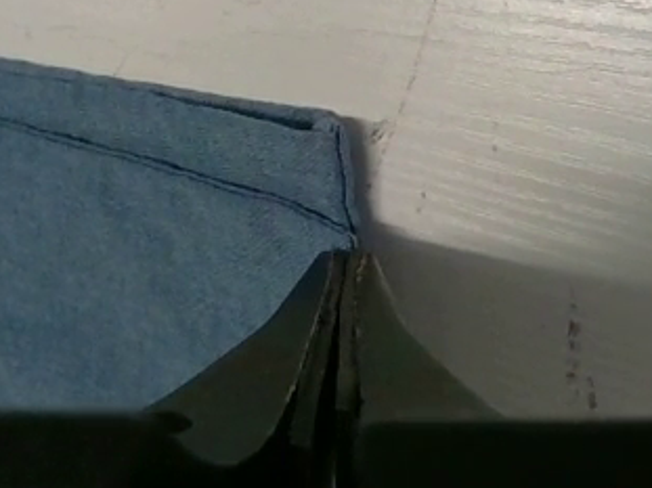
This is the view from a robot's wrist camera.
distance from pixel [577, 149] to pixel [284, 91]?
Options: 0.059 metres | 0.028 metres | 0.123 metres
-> 0.059 metres
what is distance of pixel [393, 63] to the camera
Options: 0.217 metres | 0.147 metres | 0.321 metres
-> 0.147 metres
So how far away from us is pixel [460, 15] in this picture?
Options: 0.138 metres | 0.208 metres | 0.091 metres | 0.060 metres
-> 0.138 metres
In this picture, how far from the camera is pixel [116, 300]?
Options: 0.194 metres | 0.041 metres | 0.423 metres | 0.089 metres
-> 0.194 metres
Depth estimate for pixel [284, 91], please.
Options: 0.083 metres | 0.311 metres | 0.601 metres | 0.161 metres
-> 0.161 metres
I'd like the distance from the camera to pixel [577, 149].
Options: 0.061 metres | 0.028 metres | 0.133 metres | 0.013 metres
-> 0.133 metres
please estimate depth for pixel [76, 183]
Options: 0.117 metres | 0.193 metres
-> 0.193 metres
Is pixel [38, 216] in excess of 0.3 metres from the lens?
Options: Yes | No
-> No
